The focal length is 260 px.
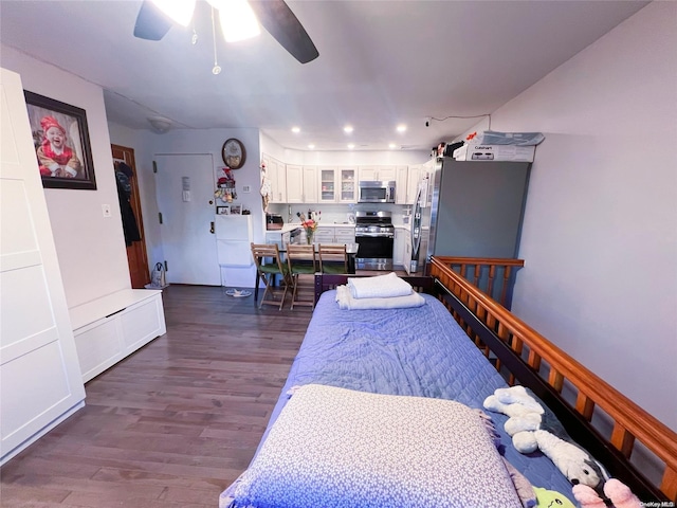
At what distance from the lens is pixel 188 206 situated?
3953 millimetres

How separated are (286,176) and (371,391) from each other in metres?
4.59

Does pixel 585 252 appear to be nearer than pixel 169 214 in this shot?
Yes

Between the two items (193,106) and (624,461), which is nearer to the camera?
(624,461)

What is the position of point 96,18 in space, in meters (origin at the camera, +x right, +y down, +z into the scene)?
(-1.31, -1.27, 1.43)

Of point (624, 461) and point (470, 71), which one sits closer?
point (624, 461)

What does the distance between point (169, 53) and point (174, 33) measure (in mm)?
279

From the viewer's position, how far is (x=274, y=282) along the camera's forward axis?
4160 millimetres

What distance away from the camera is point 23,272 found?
1.40m

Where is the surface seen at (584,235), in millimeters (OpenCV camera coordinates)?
(1529, -115, 1643)

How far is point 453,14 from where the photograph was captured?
1.37m

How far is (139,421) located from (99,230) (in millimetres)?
1721

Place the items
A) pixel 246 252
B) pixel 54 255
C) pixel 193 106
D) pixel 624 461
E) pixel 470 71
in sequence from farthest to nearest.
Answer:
1. pixel 246 252
2. pixel 193 106
3. pixel 470 71
4. pixel 54 255
5. pixel 624 461

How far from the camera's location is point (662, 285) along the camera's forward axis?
3.96ft

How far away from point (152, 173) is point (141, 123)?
0.71 meters

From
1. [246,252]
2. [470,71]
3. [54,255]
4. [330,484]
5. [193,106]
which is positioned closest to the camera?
[330,484]

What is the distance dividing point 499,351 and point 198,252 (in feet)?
13.5

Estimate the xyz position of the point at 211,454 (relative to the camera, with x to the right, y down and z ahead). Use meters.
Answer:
(-0.68, 1.08, 1.42)

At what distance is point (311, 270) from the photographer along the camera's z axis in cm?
327

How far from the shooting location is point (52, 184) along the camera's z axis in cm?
199

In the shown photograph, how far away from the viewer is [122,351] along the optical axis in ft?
7.24

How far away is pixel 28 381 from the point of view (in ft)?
4.71

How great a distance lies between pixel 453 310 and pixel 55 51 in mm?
3258
